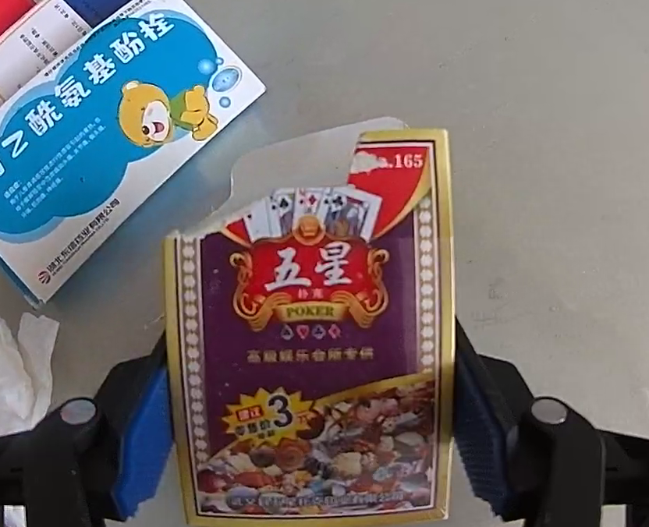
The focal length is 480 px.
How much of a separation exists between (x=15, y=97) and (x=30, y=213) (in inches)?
1.58

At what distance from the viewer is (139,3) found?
144 mm

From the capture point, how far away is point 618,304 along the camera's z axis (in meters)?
0.143

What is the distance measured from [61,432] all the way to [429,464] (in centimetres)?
7.3

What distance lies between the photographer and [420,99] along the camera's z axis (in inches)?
6.94

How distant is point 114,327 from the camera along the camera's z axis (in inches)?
5.86

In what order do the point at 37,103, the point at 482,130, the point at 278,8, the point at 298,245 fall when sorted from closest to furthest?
the point at 298,245, the point at 37,103, the point at 482,130, the point at 278,8

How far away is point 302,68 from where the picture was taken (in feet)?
0.609

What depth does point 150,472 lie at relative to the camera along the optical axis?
0.081 m

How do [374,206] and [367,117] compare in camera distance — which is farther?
[367,117]

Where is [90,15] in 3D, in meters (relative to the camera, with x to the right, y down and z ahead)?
(-0.093, -0.095, 0.154)

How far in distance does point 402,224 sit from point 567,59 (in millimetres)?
154

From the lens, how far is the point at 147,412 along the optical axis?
0.083m

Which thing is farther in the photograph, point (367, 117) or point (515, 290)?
point (367, 117)

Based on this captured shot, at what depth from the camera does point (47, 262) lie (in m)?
0.135

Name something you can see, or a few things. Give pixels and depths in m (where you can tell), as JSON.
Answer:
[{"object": "glass table", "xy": [551, 13]}, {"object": "torn purple playing-card box", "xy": [317, 325], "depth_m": 0.093}]

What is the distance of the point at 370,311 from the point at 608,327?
0.098m

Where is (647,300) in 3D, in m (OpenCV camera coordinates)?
(0.113, 0.017, 0.142)
